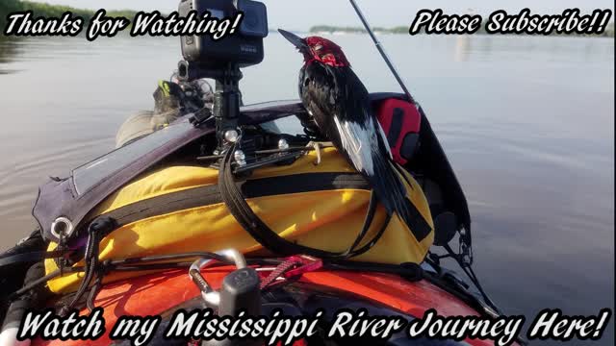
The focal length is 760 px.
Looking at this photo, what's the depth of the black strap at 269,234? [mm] about 746mm
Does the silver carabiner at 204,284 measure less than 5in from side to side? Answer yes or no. yes
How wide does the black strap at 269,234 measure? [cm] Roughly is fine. about 2cm
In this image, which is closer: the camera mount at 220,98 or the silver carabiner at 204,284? the silver carabiner
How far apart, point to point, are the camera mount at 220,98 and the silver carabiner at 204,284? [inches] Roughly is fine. about 9in
